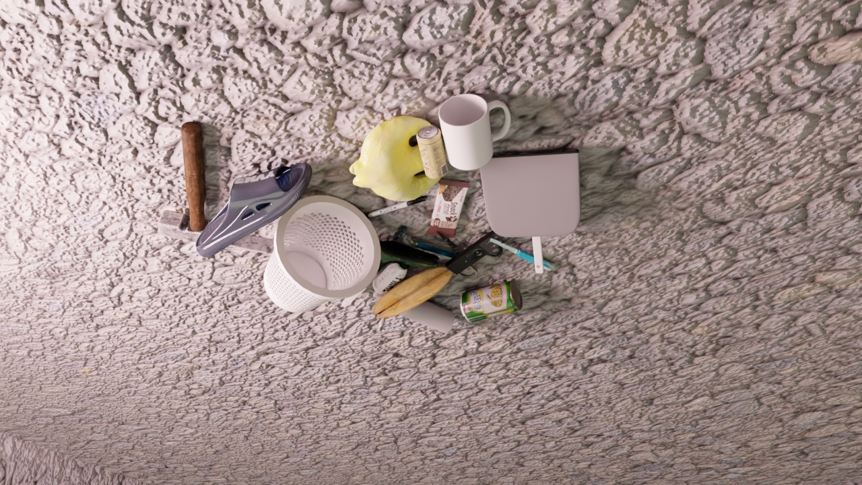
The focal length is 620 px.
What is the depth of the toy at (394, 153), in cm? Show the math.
Opposite edges: (352, 179), (439, 179)
Physical span across the view ≈ 14.2 cm
Span in the image = 439 - 352 = 87 px
Distance = focal length * physical span / span in the image = 620 * 14.2 / 87 = 101.2 cm
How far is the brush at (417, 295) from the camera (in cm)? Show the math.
Opposite edges: (375, 315), (450, 270)
Physical span across the view ≈ 18.4 cm
Span in the image = sqrt((450 - 375)^2 + (315 - 270)^2) = 87 px
Distance = focal length * physical span / span in the image = 620 * 18.4 / 87 = 131.1 cm
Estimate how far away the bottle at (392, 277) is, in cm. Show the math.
Opposite edges: (373, 291), (406, 266)
Physical span across the view ≈ 8.6 cm
Span in the image = sqrt((406 - 373)^2 + (291 - 266)^2) = 41 px
Distance = focal length * physical span / span in the image = 620 * 8.6 / 41 = 130.0 cm
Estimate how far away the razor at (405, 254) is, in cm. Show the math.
Opposite edges: (380, 255), (438, 256)
Physical span across the view ≈ 11.4 cm
Span in the image = sqrt((438 - 380)^2 + (256 - 255)^2) = 58 px
Distance = focal length * physical span / span in the image = 620 * 11.4 / 58 = 121.9 cm
